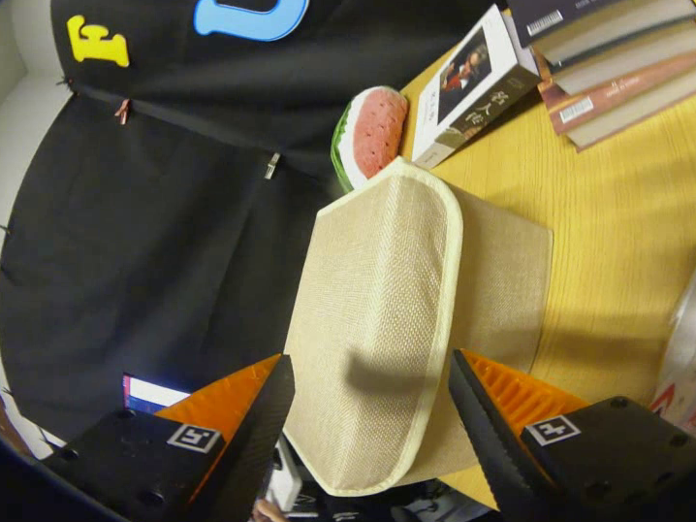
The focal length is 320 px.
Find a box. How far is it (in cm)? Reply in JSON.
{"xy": [412, 294], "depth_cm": 17.7}
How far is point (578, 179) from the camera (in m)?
0.25
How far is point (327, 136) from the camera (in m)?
1.06
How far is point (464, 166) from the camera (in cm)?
42.6
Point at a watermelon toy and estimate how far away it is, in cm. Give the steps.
Position in the image: (371, 134)
Edge pixels: (334, 133), (401, 145)
Size in pixels = sqrt((401 - 334)^2 + (145 - 133)^2) = 68 px
Real size: about 13.5 cm
Depth = focal length * real size / size in pixels = 320 * 13.5 / 68 = 63.5 cm
